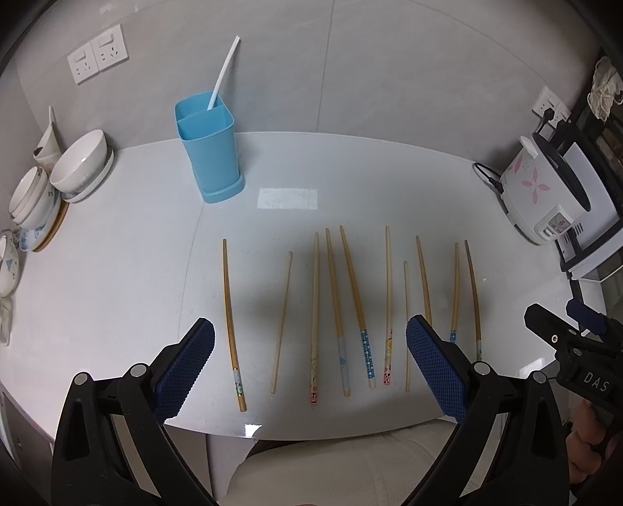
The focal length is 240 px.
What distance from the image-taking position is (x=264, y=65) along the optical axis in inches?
12.56

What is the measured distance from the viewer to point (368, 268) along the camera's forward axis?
0.336 meters

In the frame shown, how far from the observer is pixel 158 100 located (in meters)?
0.341

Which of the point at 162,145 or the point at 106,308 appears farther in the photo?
the point at 162,145

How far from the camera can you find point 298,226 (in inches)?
14.09

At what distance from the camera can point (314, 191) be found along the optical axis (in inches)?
15.43

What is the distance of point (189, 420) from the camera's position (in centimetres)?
22.1

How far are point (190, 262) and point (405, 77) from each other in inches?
19.56

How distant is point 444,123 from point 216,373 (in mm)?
629

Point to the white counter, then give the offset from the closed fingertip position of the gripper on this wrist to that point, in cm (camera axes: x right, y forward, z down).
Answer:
[117,280], offset (-30.7, 16.1, 0.5)

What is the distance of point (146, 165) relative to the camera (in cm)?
40.3

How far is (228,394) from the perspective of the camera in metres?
0.246

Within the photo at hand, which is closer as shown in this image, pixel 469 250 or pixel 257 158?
pixel 469 250

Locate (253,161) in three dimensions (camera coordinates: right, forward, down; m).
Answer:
(-0.104, 0.417, -0.178)

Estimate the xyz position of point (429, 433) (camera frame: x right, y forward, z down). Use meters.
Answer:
(0.151, 0.210, 0.222)

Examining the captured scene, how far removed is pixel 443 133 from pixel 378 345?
1.583 feet

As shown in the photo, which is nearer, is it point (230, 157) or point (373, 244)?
point (230, 157)

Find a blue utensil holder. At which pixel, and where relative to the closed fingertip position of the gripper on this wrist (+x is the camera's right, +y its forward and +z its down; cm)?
(208, 152), offset (-13.4, 14.9, -17.4)

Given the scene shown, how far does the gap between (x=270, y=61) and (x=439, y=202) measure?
0.412m
